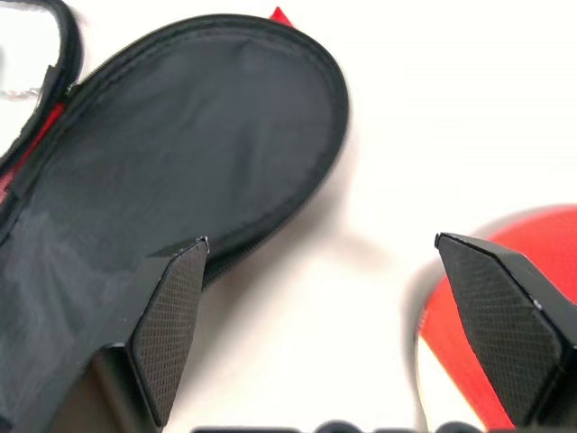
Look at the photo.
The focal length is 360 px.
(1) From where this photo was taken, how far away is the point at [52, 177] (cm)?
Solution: 21.1
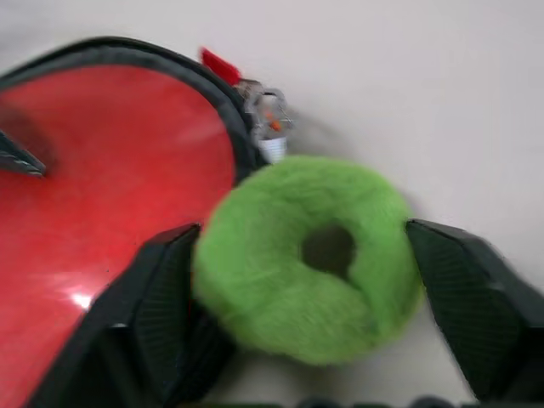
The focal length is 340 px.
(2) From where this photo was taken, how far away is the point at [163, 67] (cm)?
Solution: 14.3
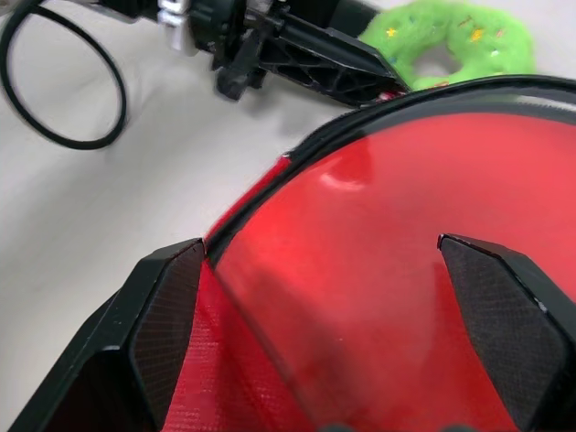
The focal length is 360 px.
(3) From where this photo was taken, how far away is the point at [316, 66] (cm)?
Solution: 16.9
